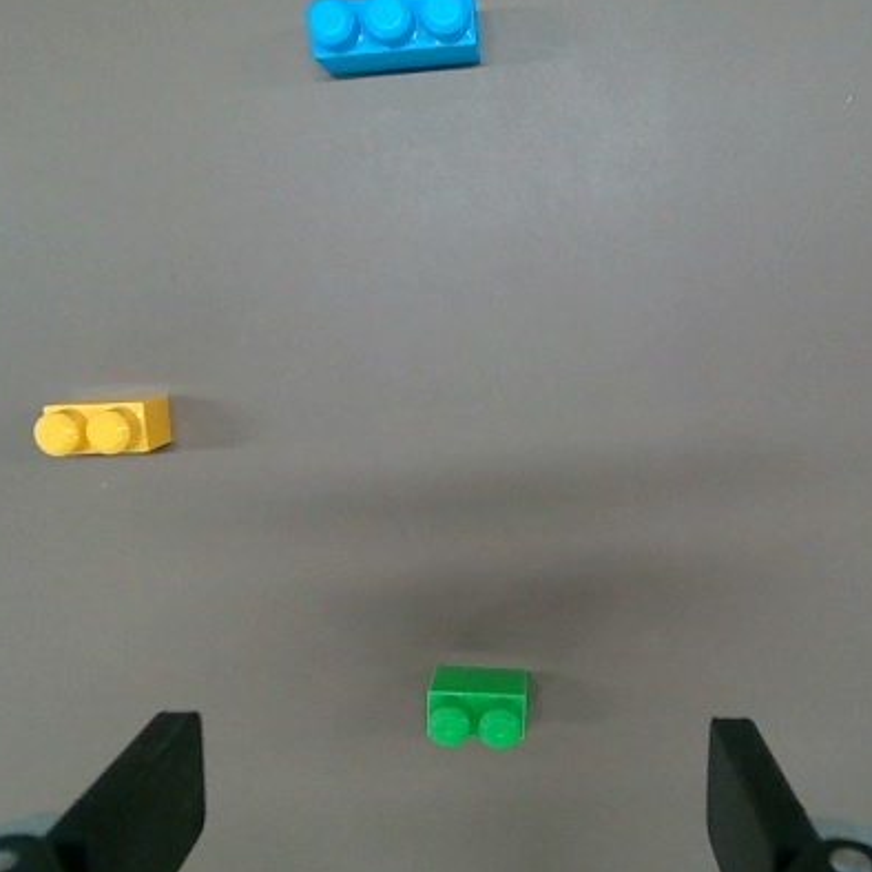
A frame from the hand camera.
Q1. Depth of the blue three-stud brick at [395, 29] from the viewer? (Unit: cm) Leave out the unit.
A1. 47

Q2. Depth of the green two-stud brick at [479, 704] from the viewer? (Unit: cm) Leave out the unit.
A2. 54

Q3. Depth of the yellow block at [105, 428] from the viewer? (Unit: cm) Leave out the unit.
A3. 51

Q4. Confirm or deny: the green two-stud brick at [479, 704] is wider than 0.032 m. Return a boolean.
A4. true

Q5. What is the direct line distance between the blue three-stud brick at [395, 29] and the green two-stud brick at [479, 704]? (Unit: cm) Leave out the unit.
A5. 40

